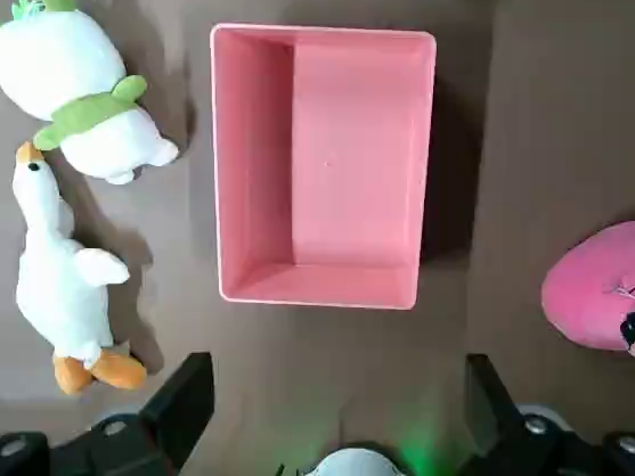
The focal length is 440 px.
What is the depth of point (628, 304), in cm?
49.1
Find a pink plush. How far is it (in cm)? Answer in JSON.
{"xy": [632, 288], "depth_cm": 49.8}
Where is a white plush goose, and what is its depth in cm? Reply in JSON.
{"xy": [64, 277], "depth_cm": 57.1}
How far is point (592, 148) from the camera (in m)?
0.59
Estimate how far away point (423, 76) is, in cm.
50.6
